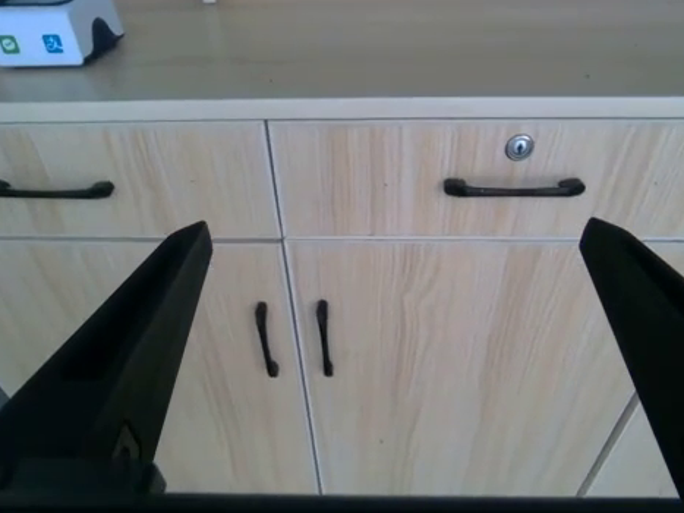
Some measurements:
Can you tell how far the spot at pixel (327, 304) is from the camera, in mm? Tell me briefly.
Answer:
About 548 millimetres.
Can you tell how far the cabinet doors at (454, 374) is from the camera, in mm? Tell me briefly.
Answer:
About 614 millimetres.
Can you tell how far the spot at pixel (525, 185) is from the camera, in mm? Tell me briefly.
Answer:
About 444 millimetres.
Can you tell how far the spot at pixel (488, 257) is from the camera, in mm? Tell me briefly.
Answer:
About 499 millimetres.
